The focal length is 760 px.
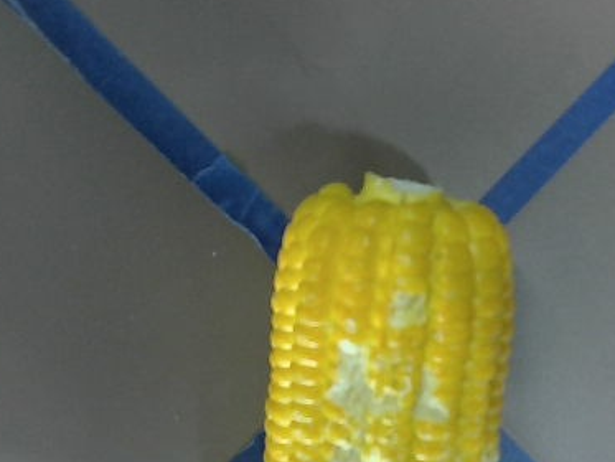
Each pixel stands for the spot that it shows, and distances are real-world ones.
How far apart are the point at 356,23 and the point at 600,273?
93mm

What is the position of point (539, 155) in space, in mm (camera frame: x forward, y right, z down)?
(196, 60, -19)

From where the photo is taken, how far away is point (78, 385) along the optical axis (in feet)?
0.60

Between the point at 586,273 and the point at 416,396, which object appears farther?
the point at 586,273

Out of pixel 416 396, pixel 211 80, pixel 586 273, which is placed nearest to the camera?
pixel 416 396

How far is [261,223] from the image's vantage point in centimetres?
18.5

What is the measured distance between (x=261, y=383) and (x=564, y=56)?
113 mm

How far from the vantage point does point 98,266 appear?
7.08 inches

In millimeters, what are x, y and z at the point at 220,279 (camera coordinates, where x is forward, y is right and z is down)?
(185, -21, 12)

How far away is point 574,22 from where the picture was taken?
0.633ft

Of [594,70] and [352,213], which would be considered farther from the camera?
[594,70]

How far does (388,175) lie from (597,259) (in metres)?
0.06

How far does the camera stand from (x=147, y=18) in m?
0.17

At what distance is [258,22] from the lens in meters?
0.18

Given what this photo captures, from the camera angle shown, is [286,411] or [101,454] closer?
[286,411]

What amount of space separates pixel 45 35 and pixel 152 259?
0.06m

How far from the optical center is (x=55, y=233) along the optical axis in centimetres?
17.7

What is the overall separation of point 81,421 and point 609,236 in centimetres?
14.3

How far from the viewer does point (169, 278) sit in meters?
0.18

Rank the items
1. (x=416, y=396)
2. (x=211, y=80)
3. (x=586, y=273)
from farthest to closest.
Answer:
(x=586, y=273), (x=211, y=80), (x=416, y=396)

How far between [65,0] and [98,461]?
4.19 inches

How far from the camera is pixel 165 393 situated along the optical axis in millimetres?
186

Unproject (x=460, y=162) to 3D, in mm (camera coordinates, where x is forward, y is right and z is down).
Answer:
(192, 39, -17)
